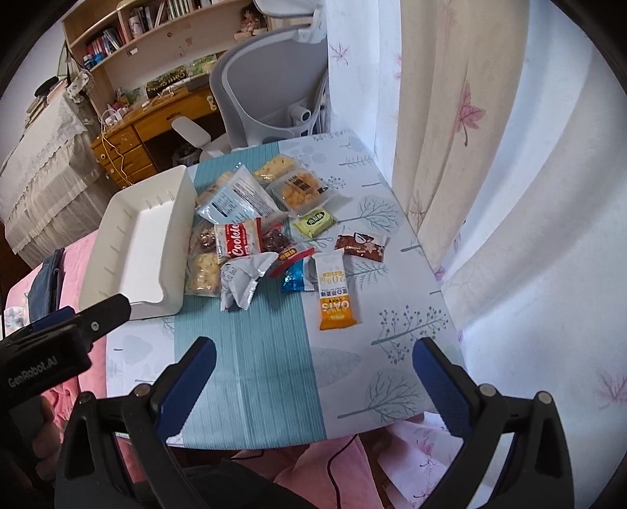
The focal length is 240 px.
which is deeper the orange oat bar at (334, 298) or point (480, 406) Answer: the orange oat bar at (334, 298)
If I drew a straight line from the orange oat bar at (334, 298) to point (477, 195), how long would it be? Answer in centimeters. Round it. Answer: around 24 centimetres
How far is point (477, 195) from where the picture was taken? Answer in centimeters. Round it. Answer: around 23 centimetres
Estimate the camera's range to point (491, 151). Answer in centimeters. Round it. Answer: around 17 centimetres
